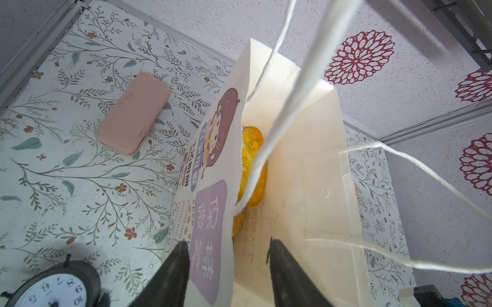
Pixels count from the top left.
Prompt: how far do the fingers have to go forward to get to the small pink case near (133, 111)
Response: 267 mm.

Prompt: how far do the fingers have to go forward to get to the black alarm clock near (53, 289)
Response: 64 mm.

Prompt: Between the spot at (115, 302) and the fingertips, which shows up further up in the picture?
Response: The fingertips.

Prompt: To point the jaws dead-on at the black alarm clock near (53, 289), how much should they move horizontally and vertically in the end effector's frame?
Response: Left by 227 mm; down by 160 mm.

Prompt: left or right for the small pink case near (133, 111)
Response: Left.

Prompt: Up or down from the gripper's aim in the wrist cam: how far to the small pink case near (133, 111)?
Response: Up by 5 mm.

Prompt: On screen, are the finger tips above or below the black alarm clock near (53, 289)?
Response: Above.

